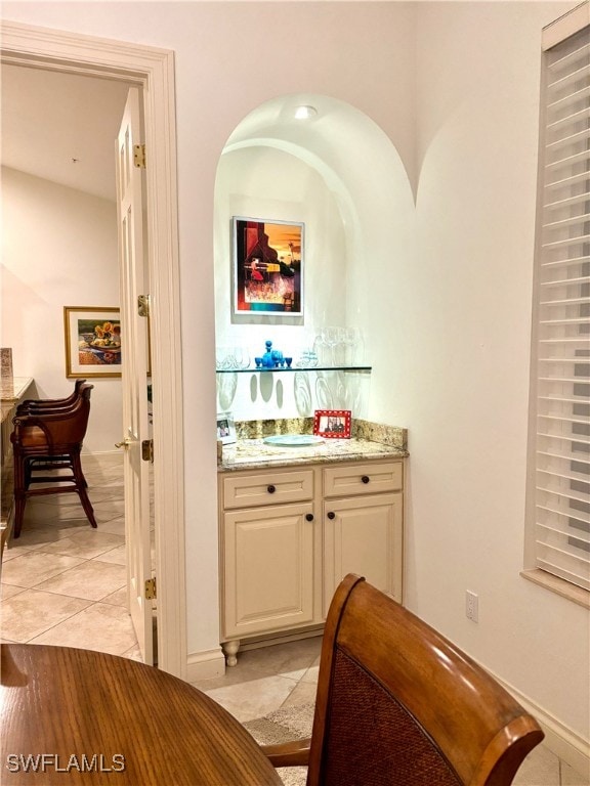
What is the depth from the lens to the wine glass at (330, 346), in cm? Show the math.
Opposite edges: (330, 327), (329, 366)
Physical span across the view: about 21.7 cm
Span in the image = sqrt((330 - 329)^2 + (366 - 327)^2) = 39 px
Focal length: about 580 px
Depth = focal length * physical span / span in the image = 580 * 21.7 / 39 = 322.7 cm
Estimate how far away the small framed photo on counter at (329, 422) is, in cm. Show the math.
Opposite edges: (313, 424), (351, 424)
Physical span across the view: about 20.4 cm
Span in the image = 351 - 313 = 38 px
Depth = focal length * physical span / span in the image = 580 * 20.4 / 38 = 311.4 cm
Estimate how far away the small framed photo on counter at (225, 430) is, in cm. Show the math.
Opposite edges: (224, 412), (227, 444)
Physical span across the view: about 16.3 cm
Span in the image = sqrt((227 - 224)^2 + (444 - 412)^2) = 32 px
Depth = focal length * physical span / span in the image = 580 * 16.3 / 32 = 295.4 cm
